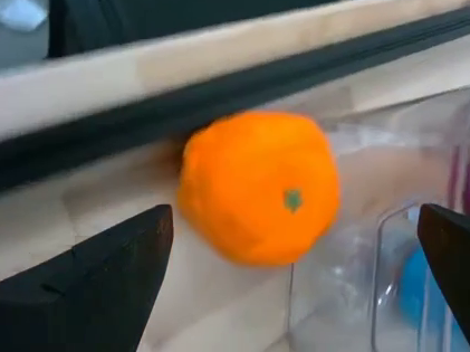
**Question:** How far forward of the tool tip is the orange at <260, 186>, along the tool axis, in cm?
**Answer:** Around 3.0 cm

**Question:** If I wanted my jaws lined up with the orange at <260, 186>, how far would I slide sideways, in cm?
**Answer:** 1.2 cm to the left

